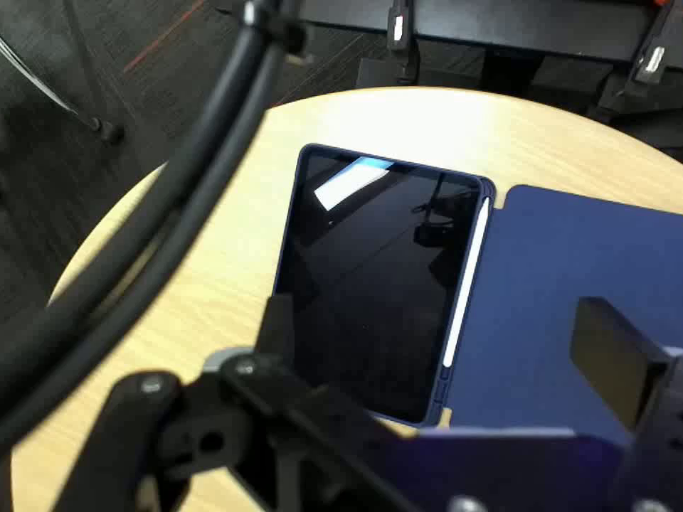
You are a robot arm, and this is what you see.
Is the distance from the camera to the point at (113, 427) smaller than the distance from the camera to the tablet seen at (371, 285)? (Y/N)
Y
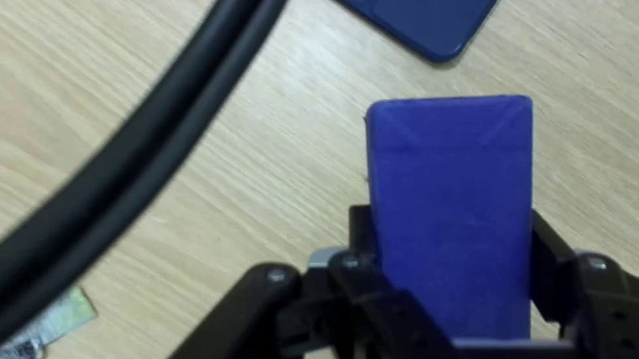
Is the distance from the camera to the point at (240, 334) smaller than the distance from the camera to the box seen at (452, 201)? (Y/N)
Y
